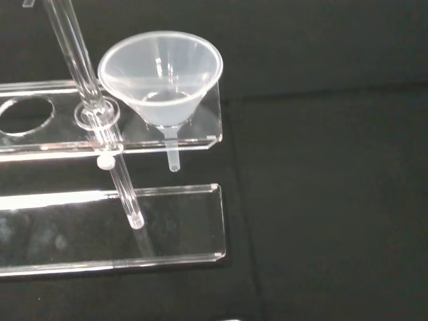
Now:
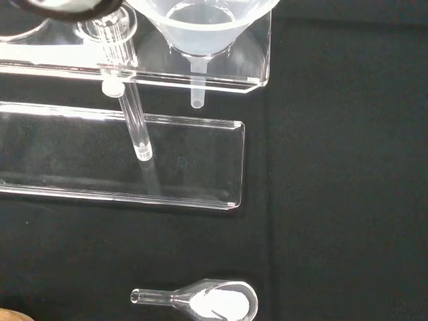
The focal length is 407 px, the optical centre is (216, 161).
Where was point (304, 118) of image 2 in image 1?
[270, 173]
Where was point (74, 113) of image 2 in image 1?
[72, 197]
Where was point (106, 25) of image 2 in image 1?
[96, 115]
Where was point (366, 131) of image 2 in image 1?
[324, 177]
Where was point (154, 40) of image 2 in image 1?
[134, 122]
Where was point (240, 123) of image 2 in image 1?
[216, 185]
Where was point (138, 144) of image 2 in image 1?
[130, 213]
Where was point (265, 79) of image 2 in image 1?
[220, 135]
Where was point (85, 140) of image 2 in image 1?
[84, 219]
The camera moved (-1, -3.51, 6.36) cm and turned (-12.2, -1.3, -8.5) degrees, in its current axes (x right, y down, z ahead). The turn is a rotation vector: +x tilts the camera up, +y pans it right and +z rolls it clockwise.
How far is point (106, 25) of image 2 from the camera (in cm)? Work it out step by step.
In image 1: (96, 115)
Lens distortion: small
Without the rotation = (96, 115) rotated by (12.2, 1.3, 8.5) degrees = (115, 7)
Shift in y = 7 - 25 = -18 px
Pixels from centre = 7 - 161 = -154 px
Depth = (focal length × move down - pixels from centre × move ahead) / shift = (407 × (-3.51) - (-154) × 6.36) / (-18) = (-1428.57 - (-979.44)) / (-18) = -449.13 / (-18) = 25.0 cm
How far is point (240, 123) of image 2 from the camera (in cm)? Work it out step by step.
In image 1: (216, 185)
Lens distortion: small
Without the rotation = (216, 185) rotated by (12.2, 1.3, 8.5) degrees = (228, 99)
Shift in y = 99 - 123 = -24 px
Pixels from centre = 99 - 161 = -62 px
Depth = (focal length × move down - pixels from centre × move ahead) / shift = (407 × (-3.51) - (-62) × 6.36) / (-24) = (-1428.57 - (-394.32)) / (-24) = -1034.25 / (-24) = 43.1 cm
